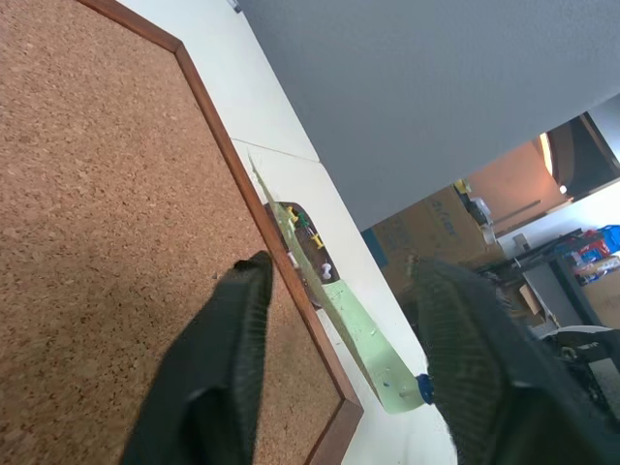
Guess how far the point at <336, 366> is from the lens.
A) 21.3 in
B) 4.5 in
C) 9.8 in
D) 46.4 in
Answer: C
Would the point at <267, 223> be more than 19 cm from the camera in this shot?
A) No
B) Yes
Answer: B
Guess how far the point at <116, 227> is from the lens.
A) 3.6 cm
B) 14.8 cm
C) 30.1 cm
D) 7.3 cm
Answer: B
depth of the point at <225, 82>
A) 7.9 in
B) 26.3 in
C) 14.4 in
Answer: C
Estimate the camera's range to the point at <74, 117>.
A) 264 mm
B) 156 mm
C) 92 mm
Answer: B
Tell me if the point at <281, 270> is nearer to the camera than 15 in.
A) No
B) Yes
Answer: B
